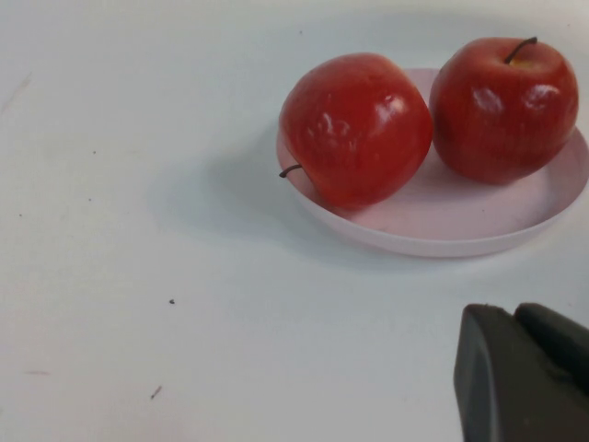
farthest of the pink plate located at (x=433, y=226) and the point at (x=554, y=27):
The point at (x=554, y=27).
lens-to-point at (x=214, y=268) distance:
302 millimeters.
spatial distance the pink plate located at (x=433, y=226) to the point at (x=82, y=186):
224 millimeters.
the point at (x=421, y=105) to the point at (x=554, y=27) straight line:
285 millimeters.
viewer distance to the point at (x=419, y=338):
259 millimeters.
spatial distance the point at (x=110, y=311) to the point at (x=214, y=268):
57 millimeters.
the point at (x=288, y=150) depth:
291 millimeters.
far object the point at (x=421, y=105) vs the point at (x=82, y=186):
The point at (x=82, y=186).
